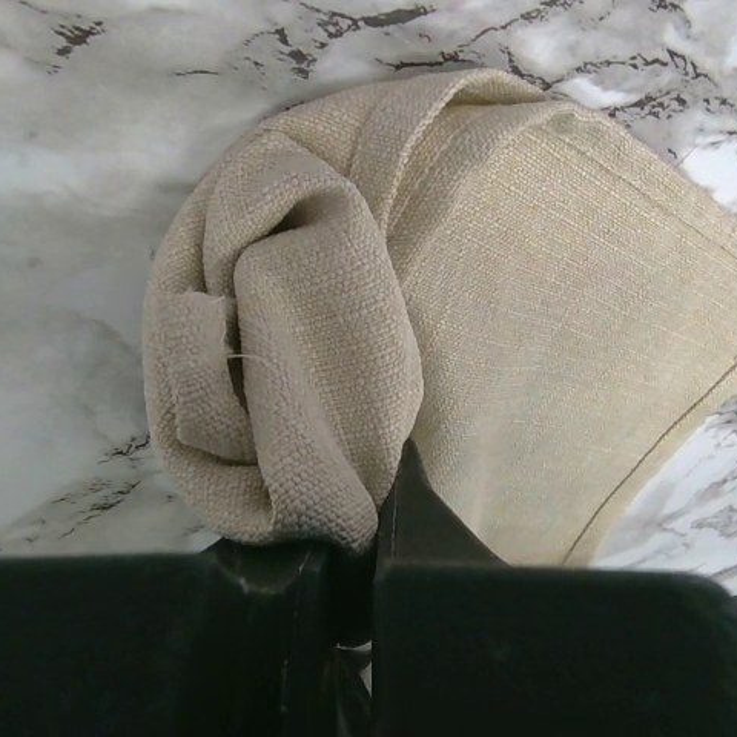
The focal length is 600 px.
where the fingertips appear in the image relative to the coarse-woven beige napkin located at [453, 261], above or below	below
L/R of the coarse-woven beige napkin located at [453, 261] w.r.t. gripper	right
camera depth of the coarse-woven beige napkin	14.2 cm
